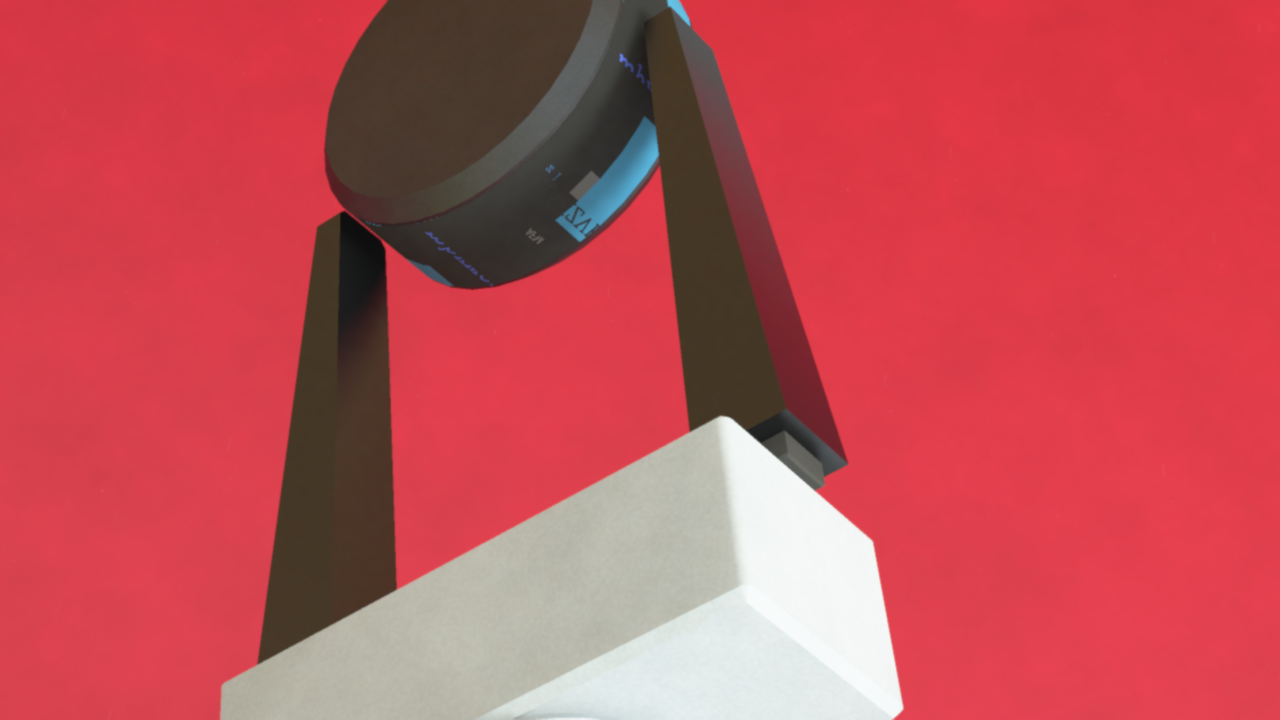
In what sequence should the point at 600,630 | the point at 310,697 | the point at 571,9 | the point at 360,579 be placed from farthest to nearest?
the point at 571,9 → the point at 360,579 → the point at 310,697 → the point at 600,630

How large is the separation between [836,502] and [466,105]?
0.79 m

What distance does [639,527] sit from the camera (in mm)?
416

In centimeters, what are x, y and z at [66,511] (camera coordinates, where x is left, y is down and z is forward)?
(28.8, 7.6, 123.9)

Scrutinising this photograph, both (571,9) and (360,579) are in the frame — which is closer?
(360,579)

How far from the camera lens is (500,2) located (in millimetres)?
542

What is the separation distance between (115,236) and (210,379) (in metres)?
0.10

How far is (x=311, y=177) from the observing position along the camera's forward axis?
1.35 meters

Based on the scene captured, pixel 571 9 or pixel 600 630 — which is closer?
pixel 600 630

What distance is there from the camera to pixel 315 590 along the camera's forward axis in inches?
19.10

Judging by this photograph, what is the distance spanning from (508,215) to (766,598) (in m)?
0.15

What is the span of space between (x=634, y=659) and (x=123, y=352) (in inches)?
36.37

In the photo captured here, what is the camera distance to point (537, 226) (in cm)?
52.5

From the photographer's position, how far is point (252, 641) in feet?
4.00

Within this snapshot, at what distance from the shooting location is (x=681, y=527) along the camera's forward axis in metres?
0.41

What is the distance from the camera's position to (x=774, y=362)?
44.0cm

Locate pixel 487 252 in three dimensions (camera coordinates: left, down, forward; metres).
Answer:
(0.033, -0.023, 0.531)

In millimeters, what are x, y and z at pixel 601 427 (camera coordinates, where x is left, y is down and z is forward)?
(20, 36, 1299)

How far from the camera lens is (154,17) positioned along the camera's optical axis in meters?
1.39

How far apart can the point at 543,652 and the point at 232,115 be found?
3.246 ft

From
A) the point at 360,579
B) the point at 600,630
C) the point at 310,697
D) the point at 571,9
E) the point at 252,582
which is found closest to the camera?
the point at 600,630

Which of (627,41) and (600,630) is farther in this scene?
(627,41)

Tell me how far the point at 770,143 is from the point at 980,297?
148mm
